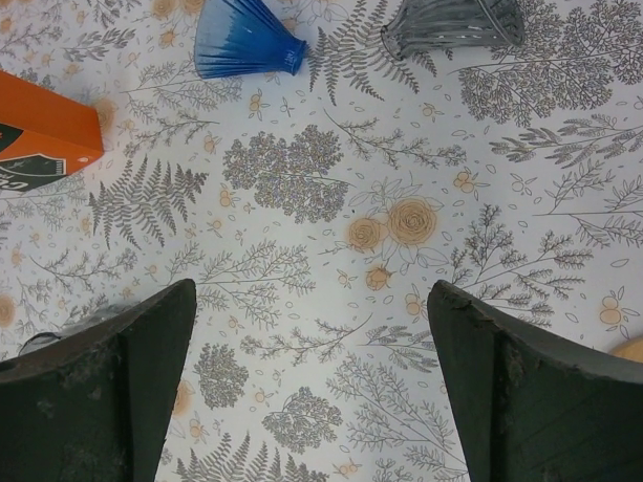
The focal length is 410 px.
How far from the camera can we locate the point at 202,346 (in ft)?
1.311

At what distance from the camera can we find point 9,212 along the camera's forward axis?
0.496 meters

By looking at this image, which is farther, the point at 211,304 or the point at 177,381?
the point at 211,304

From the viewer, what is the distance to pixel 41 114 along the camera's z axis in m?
0.387

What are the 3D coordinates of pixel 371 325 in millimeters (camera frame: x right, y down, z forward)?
(43, 71, 349)

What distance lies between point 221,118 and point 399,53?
17.9 cm

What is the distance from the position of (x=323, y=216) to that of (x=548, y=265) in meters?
0.183

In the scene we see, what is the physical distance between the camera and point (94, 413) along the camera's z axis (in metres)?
0.082

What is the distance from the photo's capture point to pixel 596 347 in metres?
0.297

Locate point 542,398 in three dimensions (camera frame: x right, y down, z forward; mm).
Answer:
(42, 30, 77)

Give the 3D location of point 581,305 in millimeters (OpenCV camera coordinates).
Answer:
(191, 47, 301)

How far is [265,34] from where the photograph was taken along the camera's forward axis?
35.6cm

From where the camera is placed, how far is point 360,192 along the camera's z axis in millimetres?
358

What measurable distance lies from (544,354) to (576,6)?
34.1 cm

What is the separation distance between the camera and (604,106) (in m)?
0.303

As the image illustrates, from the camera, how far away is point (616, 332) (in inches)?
11.54

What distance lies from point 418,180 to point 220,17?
8.85 inches

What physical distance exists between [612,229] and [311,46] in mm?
292

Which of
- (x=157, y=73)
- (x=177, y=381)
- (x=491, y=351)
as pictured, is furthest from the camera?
(x=157, y=73)

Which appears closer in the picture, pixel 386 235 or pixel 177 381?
pixel 177 381

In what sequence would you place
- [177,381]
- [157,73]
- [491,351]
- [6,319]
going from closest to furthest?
[491,351]
[177,381]
[157,73]
[6,319]

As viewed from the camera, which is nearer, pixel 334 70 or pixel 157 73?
pixel 334 70

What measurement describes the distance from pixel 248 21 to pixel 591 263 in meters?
0.339
